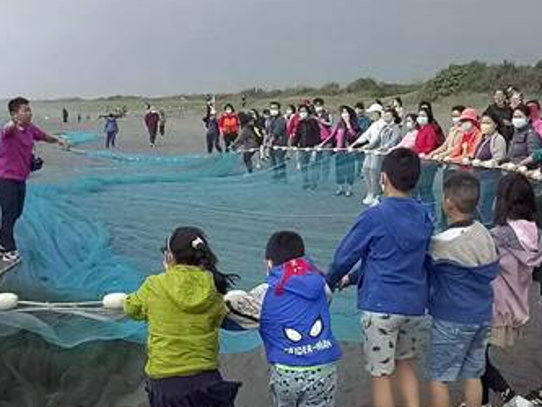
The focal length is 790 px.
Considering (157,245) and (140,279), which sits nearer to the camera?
(140,279)

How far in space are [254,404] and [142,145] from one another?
3015 centimetres

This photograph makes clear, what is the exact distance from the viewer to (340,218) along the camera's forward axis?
8.54 metres

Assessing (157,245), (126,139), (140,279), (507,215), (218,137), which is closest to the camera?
(507,215)

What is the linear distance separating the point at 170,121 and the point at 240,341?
48.3m

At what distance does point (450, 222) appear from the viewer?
14.0 feet

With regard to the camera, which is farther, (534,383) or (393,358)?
(534,383)

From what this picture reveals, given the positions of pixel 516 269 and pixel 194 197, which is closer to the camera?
pixel 516 269

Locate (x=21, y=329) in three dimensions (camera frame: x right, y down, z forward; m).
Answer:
(-1.35, 0.69, 4.47)

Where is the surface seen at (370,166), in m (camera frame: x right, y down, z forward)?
(1.38, -0.51, 10.90)

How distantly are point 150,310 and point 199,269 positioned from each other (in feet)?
0.98

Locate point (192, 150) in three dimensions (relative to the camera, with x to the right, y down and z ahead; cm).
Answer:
(-300, -206, 3128)

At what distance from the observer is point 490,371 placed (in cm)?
453

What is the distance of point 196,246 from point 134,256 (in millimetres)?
3497

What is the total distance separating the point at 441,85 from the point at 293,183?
33525mm

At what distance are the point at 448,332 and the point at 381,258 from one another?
58 centimetres

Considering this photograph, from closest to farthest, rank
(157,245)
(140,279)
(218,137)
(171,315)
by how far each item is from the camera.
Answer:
(171,315)
(140,279)
(157,245)
(218,137)

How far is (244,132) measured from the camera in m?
18.0

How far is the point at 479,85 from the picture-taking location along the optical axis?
3984 cm

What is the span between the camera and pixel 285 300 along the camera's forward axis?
3796 millimetres

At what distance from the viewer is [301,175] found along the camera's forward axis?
10781 millimetres

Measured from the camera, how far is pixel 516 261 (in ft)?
14.6

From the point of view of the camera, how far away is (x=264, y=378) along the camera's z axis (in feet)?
17.6
